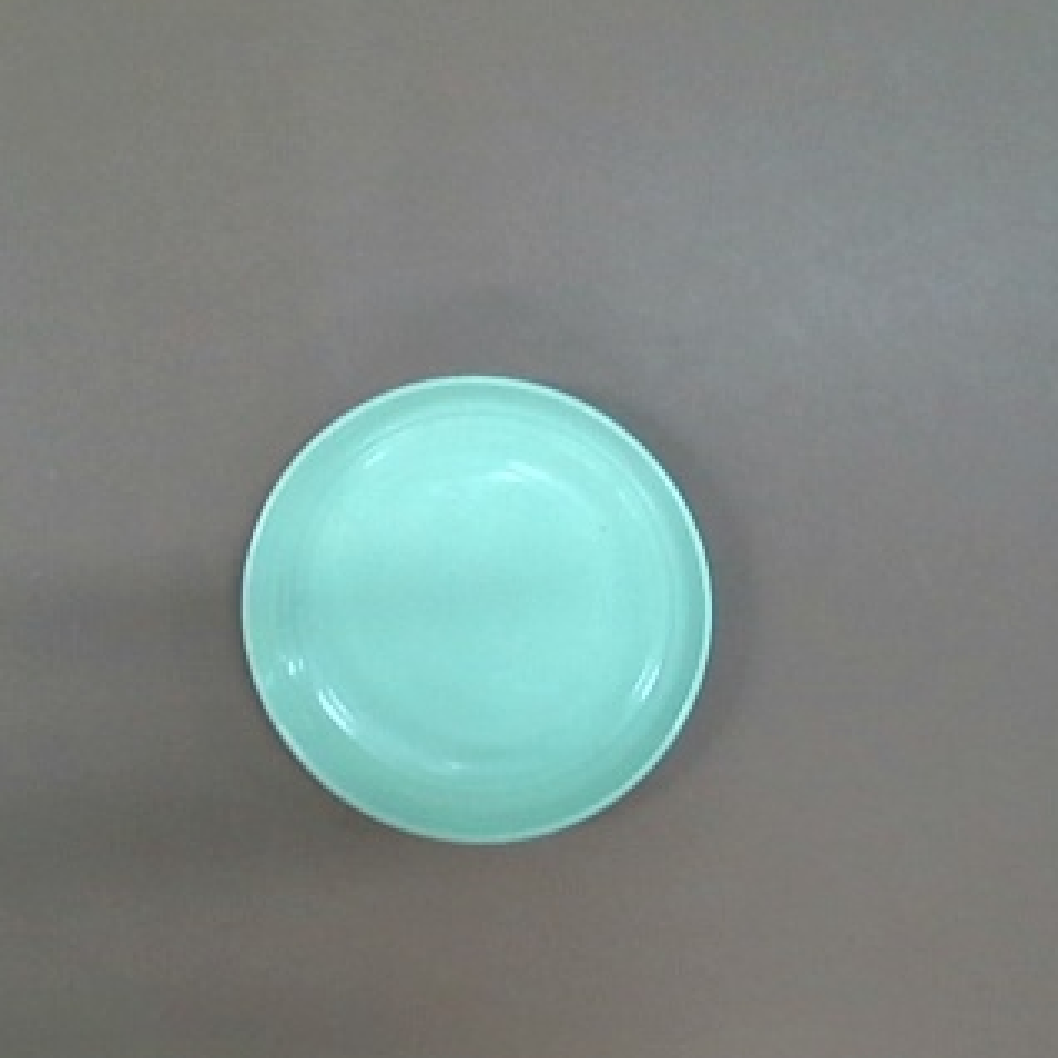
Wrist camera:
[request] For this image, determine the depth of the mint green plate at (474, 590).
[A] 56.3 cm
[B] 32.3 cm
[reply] [A] 56.3 cm
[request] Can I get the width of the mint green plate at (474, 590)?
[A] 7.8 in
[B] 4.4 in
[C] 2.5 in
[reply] [A] 7.8 in
